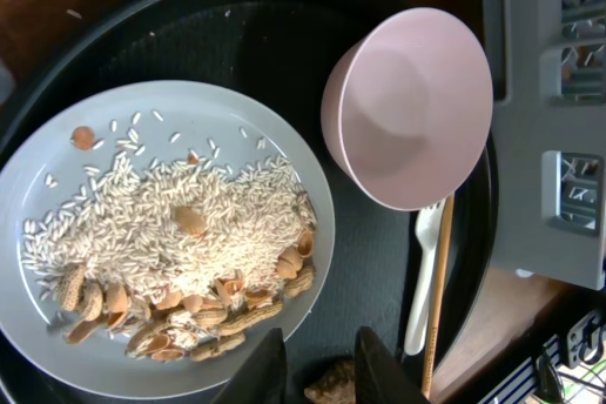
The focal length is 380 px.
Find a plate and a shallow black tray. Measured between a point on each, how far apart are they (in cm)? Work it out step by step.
Plate: pixel (203, 110), depth ≈ 21.3 cm
Shallow black tray: pixel (261, 48), depth ≈ 22.7 cm
Offset in the image plane ≈ 5.1 cm
Depth offset = 22.7 − 21.3 = 1.4 cm
Total distance = √(offset in the image plane² + depth offset²) = √(5.1² + 1.4²) = 5.3 cm
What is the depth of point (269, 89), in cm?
23.5
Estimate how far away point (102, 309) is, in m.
0.209
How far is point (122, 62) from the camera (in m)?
0.195
